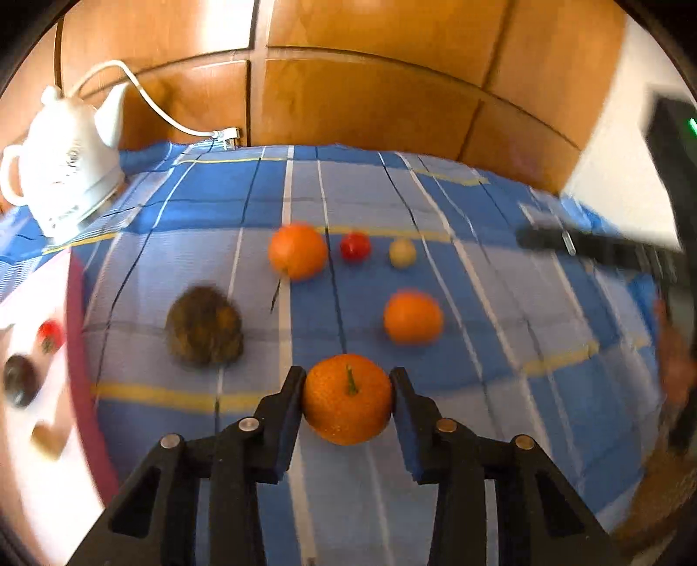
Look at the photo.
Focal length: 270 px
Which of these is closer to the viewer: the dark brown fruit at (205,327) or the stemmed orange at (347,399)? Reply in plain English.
Comparing how far the dark brown fruit at (205,327) and the stemmed orange at (347,399) are from the camera, the nearer is the stemmed orange.
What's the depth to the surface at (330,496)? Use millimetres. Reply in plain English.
The camera is separated from the surface at (330,496) by 110 mm.
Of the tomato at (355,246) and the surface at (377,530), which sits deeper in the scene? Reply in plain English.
Of the tomato at (355,246) and the surface at (377,530), the more remote from the camera is the tomato at (355,246).
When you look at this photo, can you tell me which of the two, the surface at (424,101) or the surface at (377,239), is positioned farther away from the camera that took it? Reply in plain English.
For the surface at (424,101) versus the surface at (377,239), the deeper object is the surface at (424,101).
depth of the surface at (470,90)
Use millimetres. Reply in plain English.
The depth of the surface at (470,90) is 318 mm.
